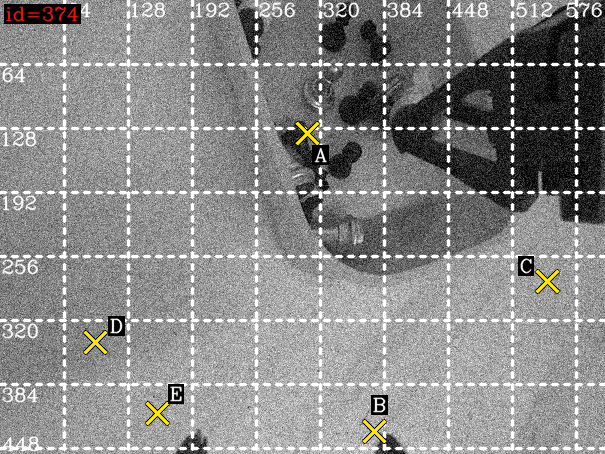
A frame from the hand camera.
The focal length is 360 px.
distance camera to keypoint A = 10.5 inches
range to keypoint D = 7.4 inches
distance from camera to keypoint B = 9.3 inches
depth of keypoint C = 12.8 inches
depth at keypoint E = 7.6 inches
